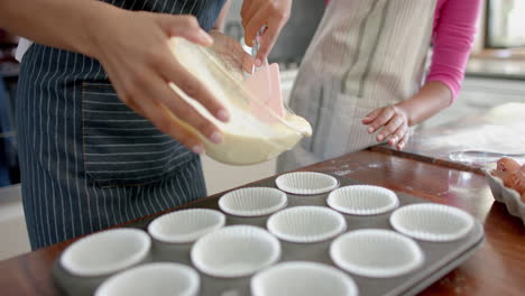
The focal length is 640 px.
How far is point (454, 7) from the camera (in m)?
1.115
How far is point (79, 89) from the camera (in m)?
0.776
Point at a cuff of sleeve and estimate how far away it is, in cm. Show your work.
Location: (449, 84)
Endpoints: (432, 75), (457, 93)
Size in pixels = sqrt((457 - 432)**2 + (93 - 75)**2) = 31 px
Real size ~ 5.5 cm
Depth = focal length * real size / size in pixels = 640 * 5.5 / 31 = 113.5 cm
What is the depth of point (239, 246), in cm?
62.4
